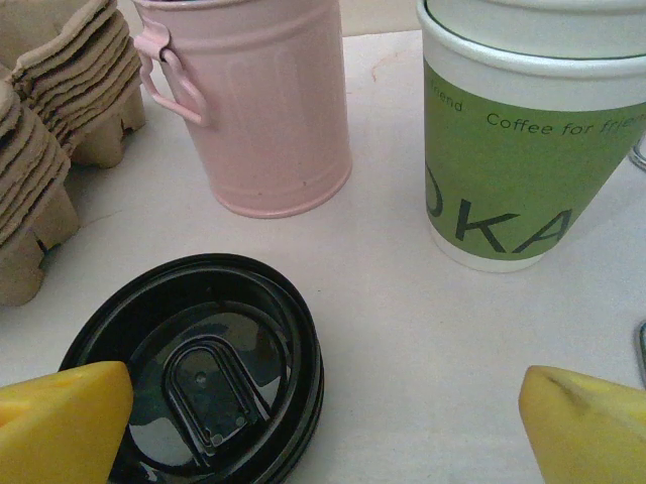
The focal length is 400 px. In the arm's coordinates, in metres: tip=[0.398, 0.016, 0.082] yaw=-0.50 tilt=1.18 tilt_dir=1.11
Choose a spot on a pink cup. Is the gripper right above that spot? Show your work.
Pink cup: pixel (247, 101)
Spot straight below the gripper: (345, 454)
Gap right in the picture ≈ -0.033 m
Gap up in the picture ≈ 0.121 m
Picture right, in the arm's axes = (cos(yaw), sin(yaw)) = (cos(-0.50), sin(-0.50)) = (0.878, -0.479)
Picture up, in the arm's axes = (-sin(yaw), cos(yaw)) = (0.479, 0.878)
Move = gap right × picture right + gap up × picture up = -0.033 × (0.878, -0.479) + 0.121 × (0.479, 0.878) = (0.029, 0.122) m
Goal = tip + move = (0.398, 0.016) + (0.029, 0.122) = (0.427, 0.138) m
Distance to move = √(0.029² + 0.122²) = 0.125 m
Lined up (within 0.02 m)? 0.125 ≥ 0.02, so no
